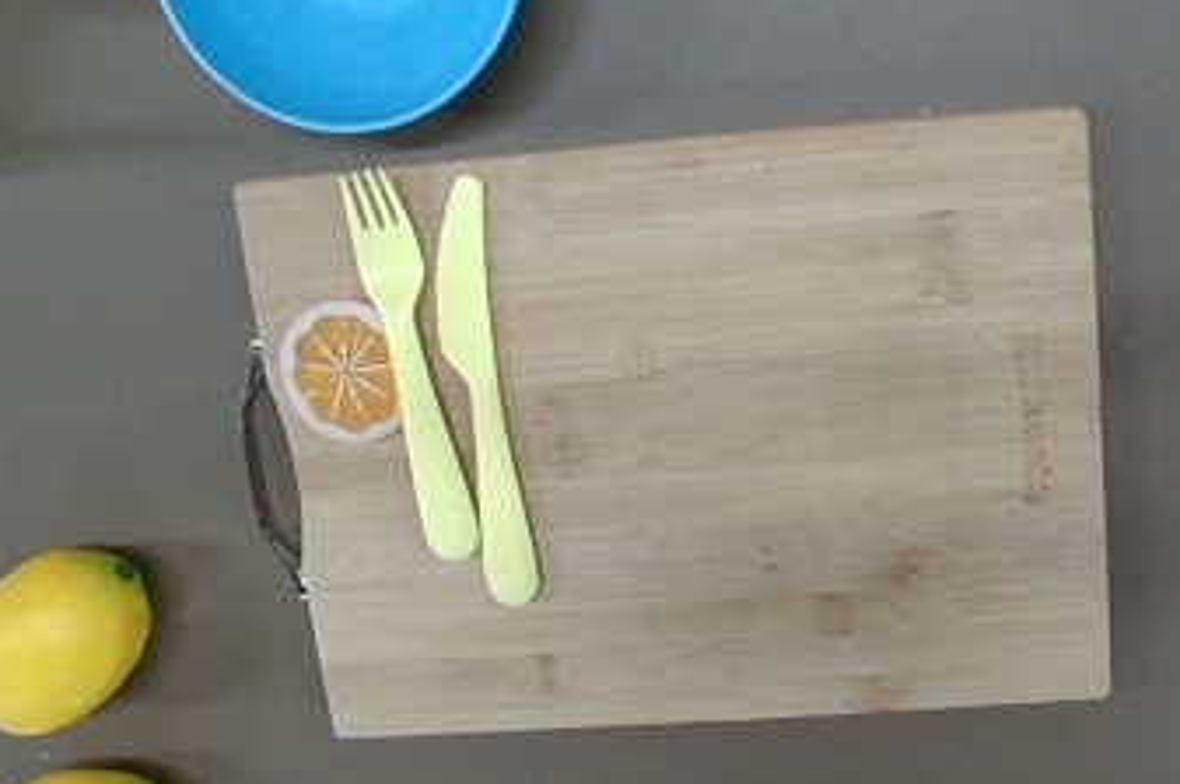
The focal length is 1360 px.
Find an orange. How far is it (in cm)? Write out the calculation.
Position in the image: (337, 379)
Opposite edges: (322, 302), (348, 444)
Apparent size = sqrt((348 - 322)^2 + (444 - 302)^2) = 144 px
Physical size: about 5.8 cm
Depth = focal length * physical size / apparent size = 1360 * 5.8 / 144 = 54.8 cm
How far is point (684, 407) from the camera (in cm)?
53.6
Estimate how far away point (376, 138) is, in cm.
53.5
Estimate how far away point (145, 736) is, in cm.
60.5
